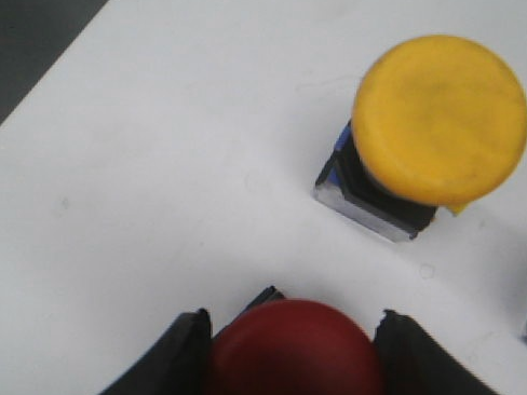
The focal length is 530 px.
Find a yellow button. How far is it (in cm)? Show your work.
Location: (440, 123)
Edges: (355, 99), (525, 141)
Size in the image = √((525 − 355)² + (141 − 99)²) = 175 px
Actual size ≈ 3.7 cm
Depth = focal length × actual size / size in the image = 530 × 3.7 / 175 = 11.2 cm
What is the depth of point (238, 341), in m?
0.111
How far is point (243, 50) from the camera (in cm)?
19.2
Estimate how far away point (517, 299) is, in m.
0.184
